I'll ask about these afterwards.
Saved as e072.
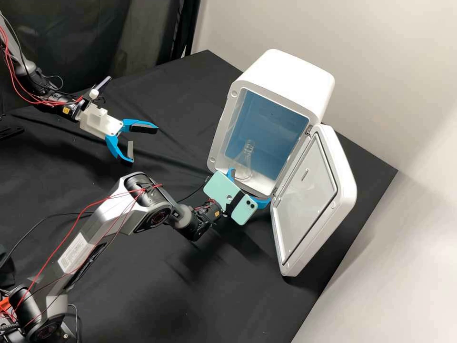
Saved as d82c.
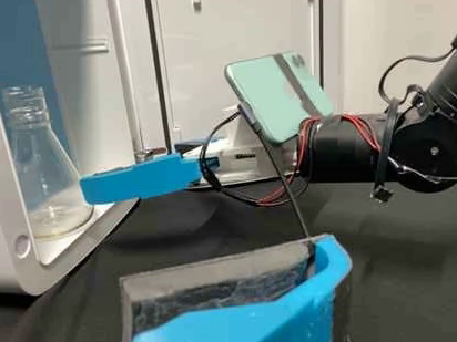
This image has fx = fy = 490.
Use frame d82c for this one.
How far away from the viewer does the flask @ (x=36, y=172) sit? ~50.8 cm
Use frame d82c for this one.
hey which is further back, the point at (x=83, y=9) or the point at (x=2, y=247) the point at (x=83, y=9)
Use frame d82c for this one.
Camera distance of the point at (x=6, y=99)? ~49.6 cm
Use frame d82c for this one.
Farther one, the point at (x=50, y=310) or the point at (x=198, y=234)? the point at (x=198, y=234)
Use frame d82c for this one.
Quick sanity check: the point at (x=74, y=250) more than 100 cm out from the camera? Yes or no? no
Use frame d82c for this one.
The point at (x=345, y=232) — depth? ~51.3 cm
